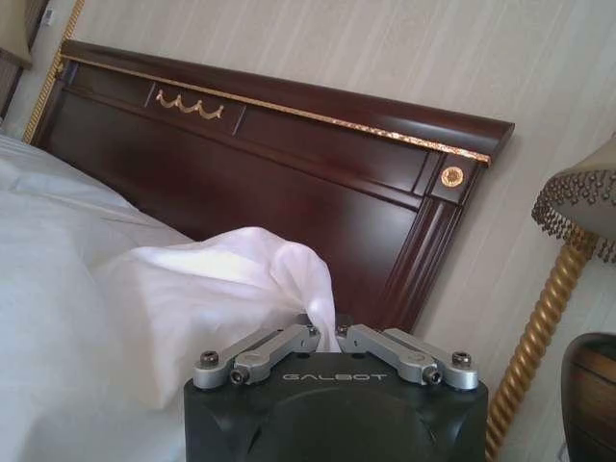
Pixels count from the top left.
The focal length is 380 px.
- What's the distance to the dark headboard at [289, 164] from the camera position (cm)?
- I'd say 103.6 cm.
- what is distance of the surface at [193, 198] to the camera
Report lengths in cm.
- 119.6 cm.
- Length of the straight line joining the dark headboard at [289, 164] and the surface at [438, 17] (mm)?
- That's roughly 524 mm.
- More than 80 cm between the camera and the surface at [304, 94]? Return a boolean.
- true
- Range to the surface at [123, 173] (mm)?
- The depth is 1398 mm.
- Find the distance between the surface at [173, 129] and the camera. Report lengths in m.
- The camera is 1.296 m from the surface at [173, 129].
